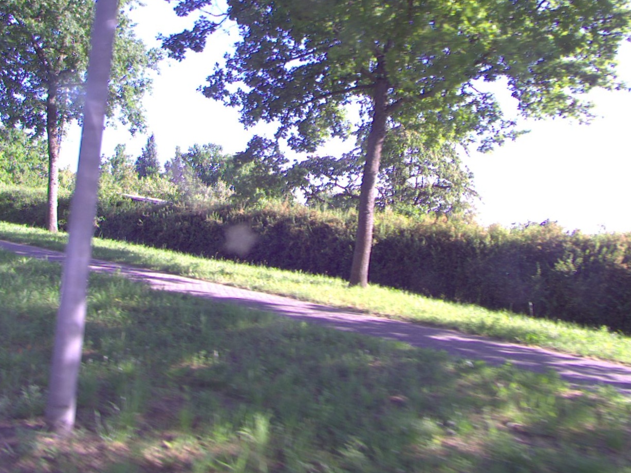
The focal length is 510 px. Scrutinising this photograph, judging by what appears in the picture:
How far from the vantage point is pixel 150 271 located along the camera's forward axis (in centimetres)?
1184

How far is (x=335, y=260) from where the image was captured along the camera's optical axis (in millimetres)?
16550

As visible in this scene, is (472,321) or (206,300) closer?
(206,300)

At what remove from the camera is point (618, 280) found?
483 inches

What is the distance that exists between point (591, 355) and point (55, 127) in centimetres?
1792

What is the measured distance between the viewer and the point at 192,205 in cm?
2311

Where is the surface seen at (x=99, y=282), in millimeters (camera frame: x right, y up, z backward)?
(-3734, -757, -8624)

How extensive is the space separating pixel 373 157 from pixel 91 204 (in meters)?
9.72

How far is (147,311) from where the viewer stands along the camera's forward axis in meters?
6.97

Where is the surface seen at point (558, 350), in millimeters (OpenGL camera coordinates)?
(3728, -1686, -7878)

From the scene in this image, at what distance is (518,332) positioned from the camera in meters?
8.65

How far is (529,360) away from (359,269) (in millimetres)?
5584

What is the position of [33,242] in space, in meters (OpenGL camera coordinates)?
(-8.35, -0.17, -14.75)

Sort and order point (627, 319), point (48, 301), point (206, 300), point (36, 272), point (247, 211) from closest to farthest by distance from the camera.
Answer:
point (48, 301) < point (206, 300) < point (36, 272) < point (627, 319) < point (247, 211)

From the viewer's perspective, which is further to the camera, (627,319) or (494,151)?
(494,151)

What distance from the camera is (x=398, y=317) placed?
9109mm

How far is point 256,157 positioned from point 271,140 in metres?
0.62

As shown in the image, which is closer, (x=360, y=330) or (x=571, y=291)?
(x=360, y=330)

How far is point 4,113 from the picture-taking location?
17835 millimetres

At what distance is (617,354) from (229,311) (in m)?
5.77

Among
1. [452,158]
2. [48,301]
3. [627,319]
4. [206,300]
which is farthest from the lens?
[452,158]

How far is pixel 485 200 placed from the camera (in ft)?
78.5

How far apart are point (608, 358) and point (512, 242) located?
6916 millimetres
